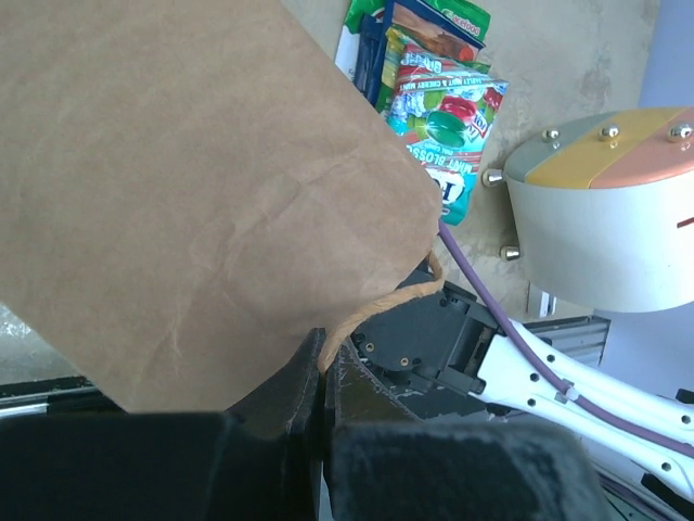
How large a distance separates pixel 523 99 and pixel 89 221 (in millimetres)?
610

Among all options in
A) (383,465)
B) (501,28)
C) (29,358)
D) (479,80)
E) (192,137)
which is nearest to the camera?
(383,465)

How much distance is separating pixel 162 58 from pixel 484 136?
0.36m

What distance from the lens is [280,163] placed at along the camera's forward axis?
0.517 ft

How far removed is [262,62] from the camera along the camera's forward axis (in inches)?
6.36

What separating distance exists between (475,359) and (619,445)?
11.0 centimetres

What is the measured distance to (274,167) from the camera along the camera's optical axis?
157 millimetres

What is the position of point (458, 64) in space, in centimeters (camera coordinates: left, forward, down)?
(-10.5, 41.5, -19.7)

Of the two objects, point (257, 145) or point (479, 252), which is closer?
point (257, 145)

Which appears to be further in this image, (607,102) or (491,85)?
(607,102)

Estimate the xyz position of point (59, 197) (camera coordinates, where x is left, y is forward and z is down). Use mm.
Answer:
(109, 154, -25)

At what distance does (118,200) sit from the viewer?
0.509 feet

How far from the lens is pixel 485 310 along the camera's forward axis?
0.30 m

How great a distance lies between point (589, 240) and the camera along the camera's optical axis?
1.545 feet

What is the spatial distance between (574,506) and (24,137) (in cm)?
19.7

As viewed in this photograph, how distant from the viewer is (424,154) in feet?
1.38

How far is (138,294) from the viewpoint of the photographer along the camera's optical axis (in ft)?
0.51

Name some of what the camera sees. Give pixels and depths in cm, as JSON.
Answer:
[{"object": "green packets", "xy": [439, 103], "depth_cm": 40.6}]
